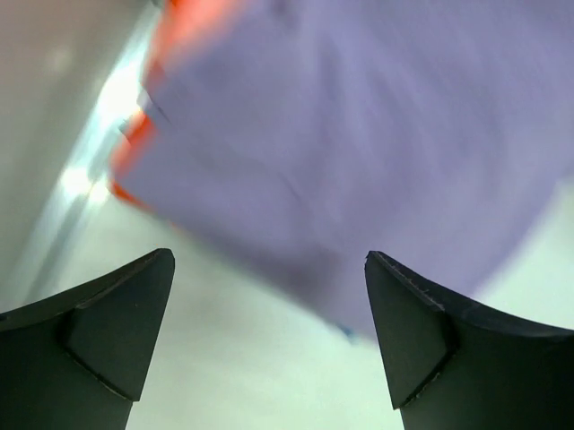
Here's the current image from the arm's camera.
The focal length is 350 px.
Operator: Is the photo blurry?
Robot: Yes, most of the scene is blurred.
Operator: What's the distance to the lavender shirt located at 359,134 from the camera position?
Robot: 27.3cm
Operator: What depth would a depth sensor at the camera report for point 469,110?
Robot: 28.9cm
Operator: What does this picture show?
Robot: A blurry view past two dark gripper fingers shows a purplish-gray piece of fabric on a pale surface, with something orange-red partly beneath it.
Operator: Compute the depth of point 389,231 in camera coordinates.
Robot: 28.5cm
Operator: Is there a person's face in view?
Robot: No, no face can be seen.
